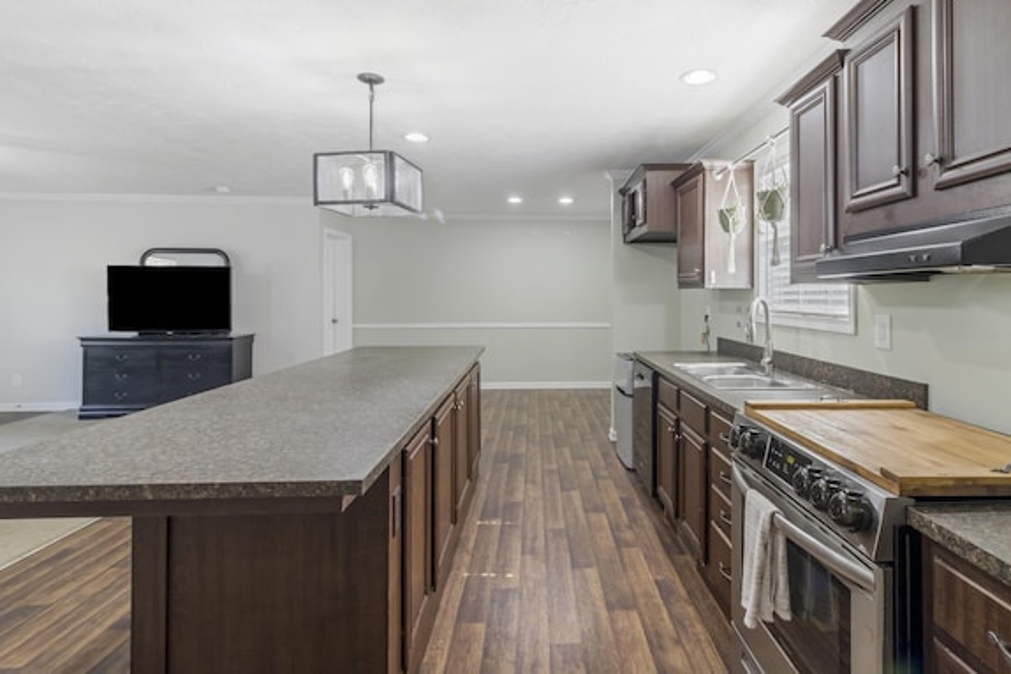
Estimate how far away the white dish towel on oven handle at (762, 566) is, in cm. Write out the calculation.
Edges: (758, 491), (767, 622)
True size: about 37.2 cm
Size in the image = sqrt((767 - 758)^2 + (622 - 491)^2) = 131 px
Focal length: about 570 px
Depth = focal length * true size / size in the image = 570 * 37.2 / 131 = 161.9 cm
